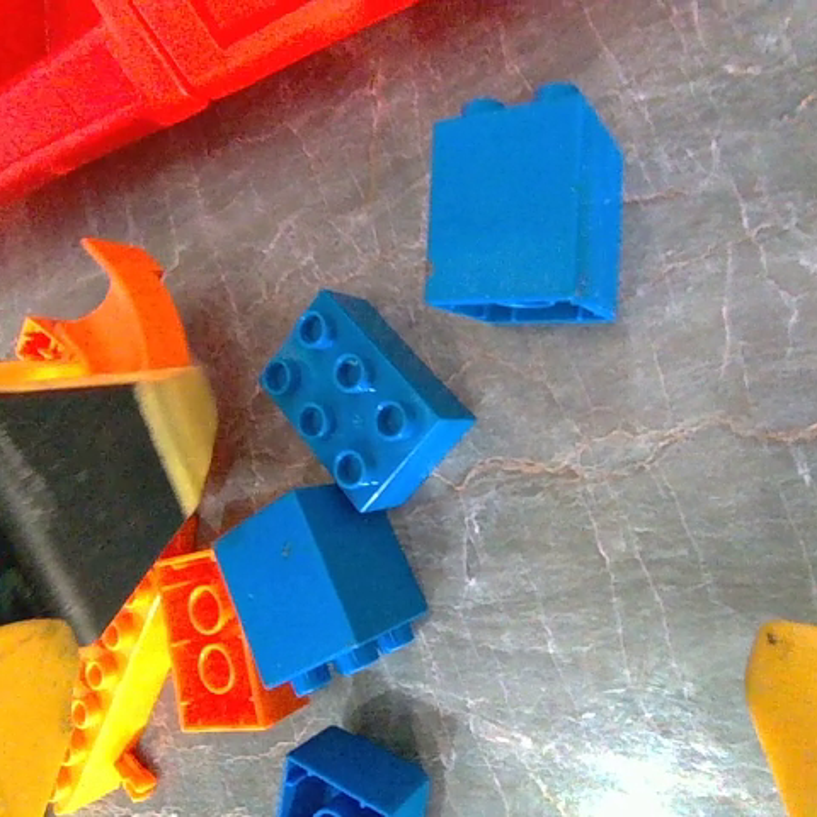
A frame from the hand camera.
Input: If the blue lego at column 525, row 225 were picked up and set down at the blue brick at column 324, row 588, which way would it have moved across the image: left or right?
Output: left
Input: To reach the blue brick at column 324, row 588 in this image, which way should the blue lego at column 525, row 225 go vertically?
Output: down
